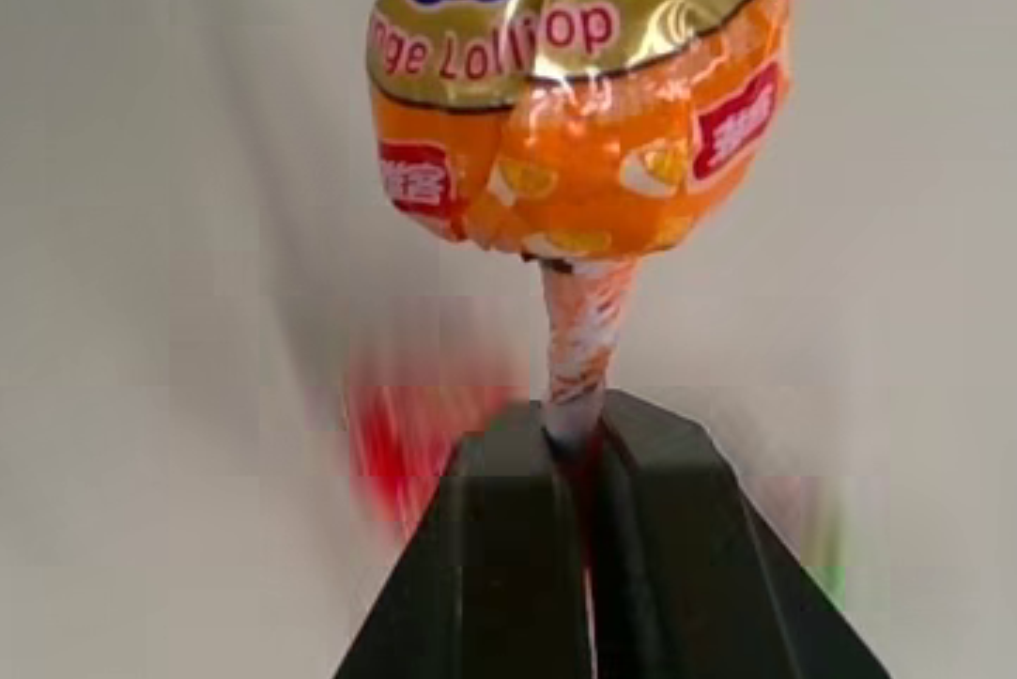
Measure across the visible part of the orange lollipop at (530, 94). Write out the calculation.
Real span ≈ 2.9 cm
Endpoints: (375, 1), (717, 207)
Span in pixels = sqrt((717 - 375)^2 + (207 - 1)^2) = 399 px
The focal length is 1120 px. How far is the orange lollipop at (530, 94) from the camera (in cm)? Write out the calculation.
Depth = focal length * real span / span in pixels = 1120 * 2.9 / 399 = 8.1 cm
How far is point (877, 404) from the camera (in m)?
0.174
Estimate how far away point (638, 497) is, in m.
0.077
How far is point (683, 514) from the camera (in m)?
0.075
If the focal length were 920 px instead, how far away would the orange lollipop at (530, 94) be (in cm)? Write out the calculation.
Depth = focal length * real span / span in pixels = 920 * 2.9 / 399 = 6.7 cm
